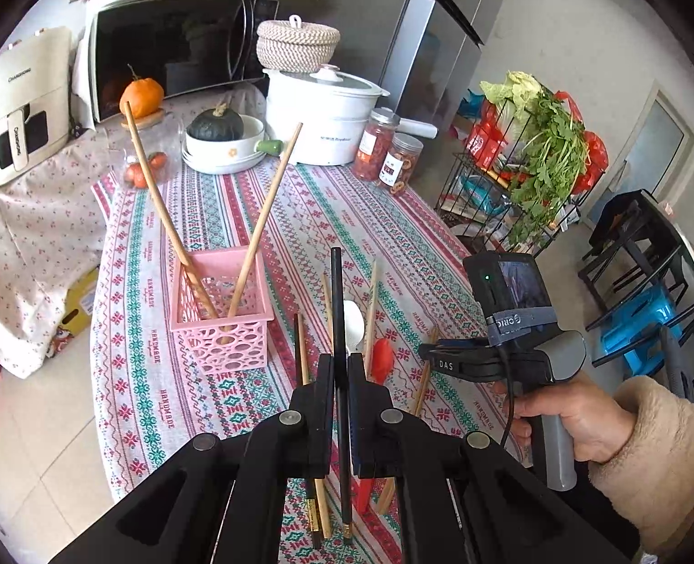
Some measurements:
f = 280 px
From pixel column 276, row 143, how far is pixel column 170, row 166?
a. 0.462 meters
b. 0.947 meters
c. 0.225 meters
c.
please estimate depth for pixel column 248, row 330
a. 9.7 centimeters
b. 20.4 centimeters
b.
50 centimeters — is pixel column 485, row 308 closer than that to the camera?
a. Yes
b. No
a.
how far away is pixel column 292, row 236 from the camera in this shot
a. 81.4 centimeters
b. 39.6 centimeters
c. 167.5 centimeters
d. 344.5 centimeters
b.
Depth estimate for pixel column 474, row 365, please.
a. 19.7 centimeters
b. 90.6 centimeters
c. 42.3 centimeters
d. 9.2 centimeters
a.
